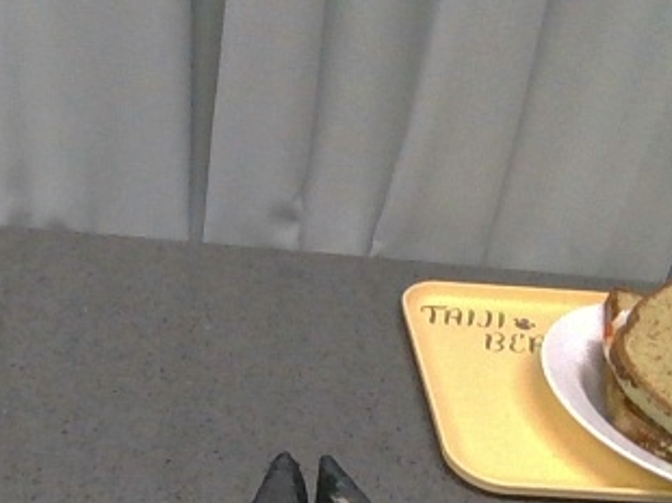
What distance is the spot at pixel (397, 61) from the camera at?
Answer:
67.7 centimeters
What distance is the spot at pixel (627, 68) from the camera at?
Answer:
68.6 centimeters
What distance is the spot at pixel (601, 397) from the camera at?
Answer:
58.2 centimeters
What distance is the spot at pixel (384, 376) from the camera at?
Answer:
60.3 centimeters
